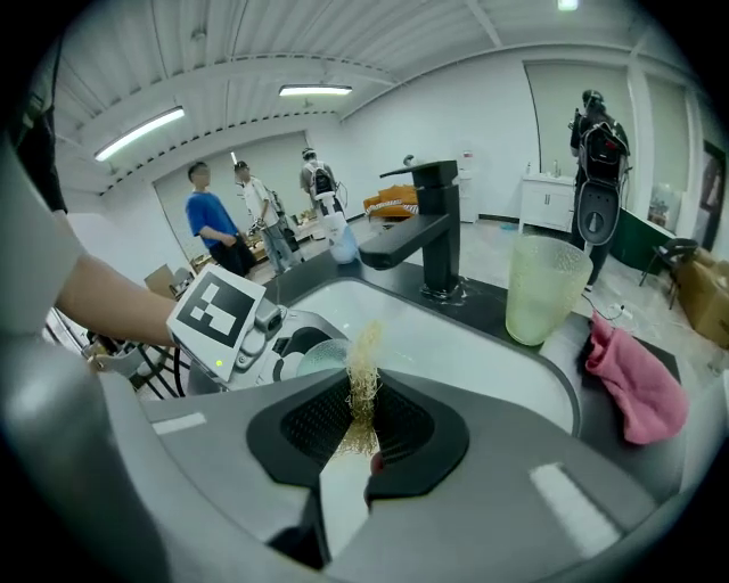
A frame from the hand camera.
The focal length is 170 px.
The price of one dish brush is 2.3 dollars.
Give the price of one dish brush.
2.3 dollars

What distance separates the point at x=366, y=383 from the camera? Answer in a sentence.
The point at x=366, y=383 is at a depth of 89 mm.

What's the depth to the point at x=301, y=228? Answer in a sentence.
From the lens, the point at x=301, y=228 is about 3756 mm away.

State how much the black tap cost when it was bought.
The photo can't show that.

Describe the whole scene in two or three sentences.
A gripper holds a bristly brush over a sink set in a dark counter, with a black tap behind it and a second gripper bearing a square black-and-white marker to the left. Several people stand in the background of a large white room, some of them wearing backpacks. Long ceiling lights shine overhead, and an orange sofa sits by the far wall.

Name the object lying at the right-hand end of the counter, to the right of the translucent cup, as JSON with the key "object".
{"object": "pink cloth"}

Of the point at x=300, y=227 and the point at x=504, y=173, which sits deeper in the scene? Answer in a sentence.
From the camera's viewpoint, the farther of the point at x=300, y=227 and the point at x=504, y=173 is the point at x=300, y=227.

